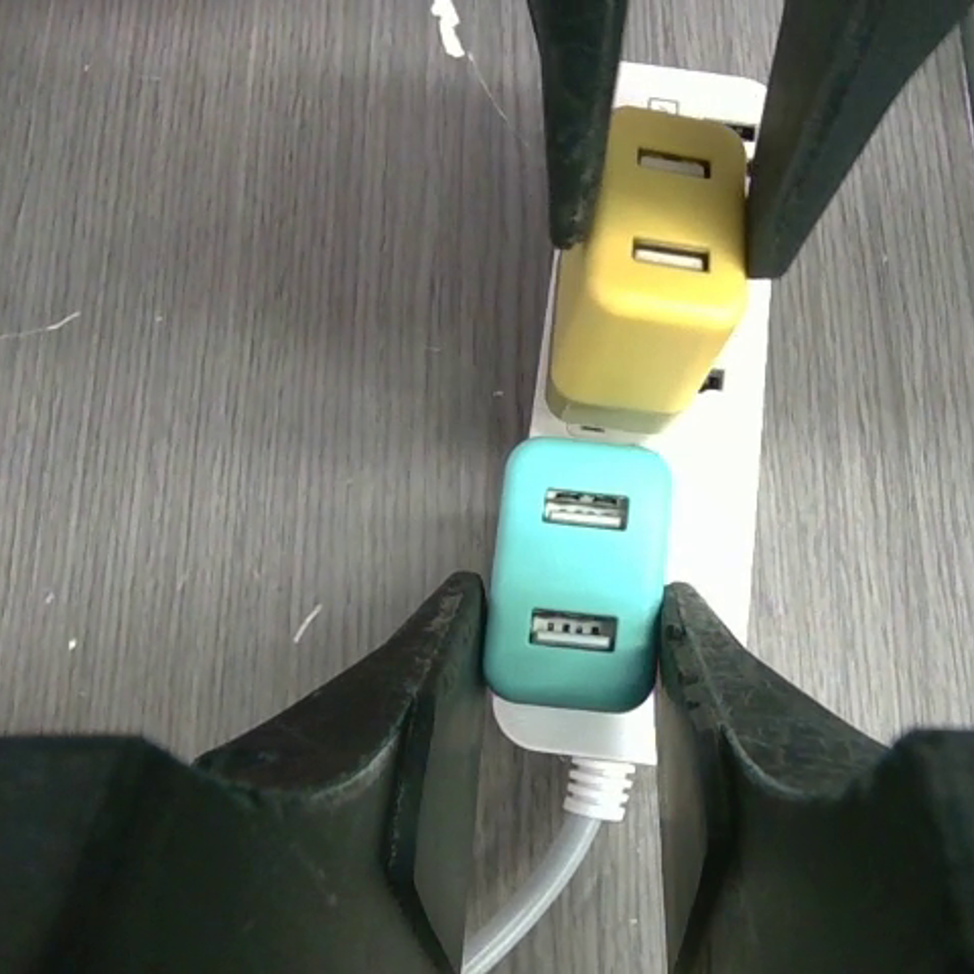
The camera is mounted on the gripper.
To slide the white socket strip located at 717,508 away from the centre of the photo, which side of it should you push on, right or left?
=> Left.
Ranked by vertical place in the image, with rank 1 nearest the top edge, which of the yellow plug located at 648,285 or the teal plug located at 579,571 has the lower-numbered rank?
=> The yellow plug.
